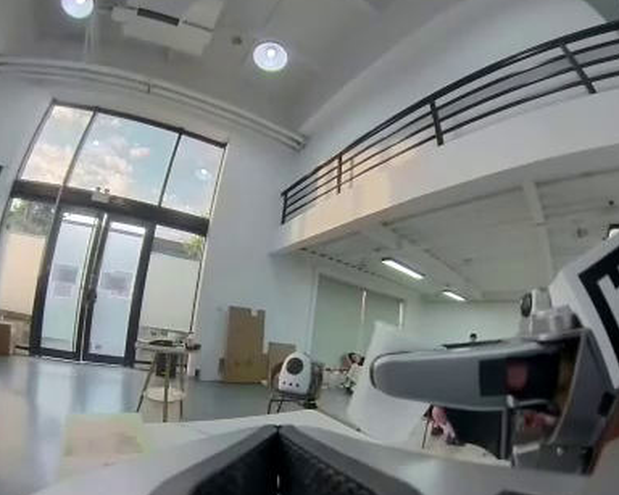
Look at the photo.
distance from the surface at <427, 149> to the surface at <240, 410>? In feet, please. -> Approximately 11 feet
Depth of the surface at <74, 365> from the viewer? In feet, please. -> Approximately 7 feet
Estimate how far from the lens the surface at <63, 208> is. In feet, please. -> Approximately 9 feet
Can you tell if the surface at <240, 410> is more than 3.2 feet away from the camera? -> Yes
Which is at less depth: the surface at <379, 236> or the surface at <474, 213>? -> The surface at <474, 213>
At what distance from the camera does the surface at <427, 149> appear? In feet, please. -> Approximately 8 feet
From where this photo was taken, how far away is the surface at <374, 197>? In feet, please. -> Approximately 9 feet
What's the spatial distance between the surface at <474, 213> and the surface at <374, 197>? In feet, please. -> Approximately 4 feet
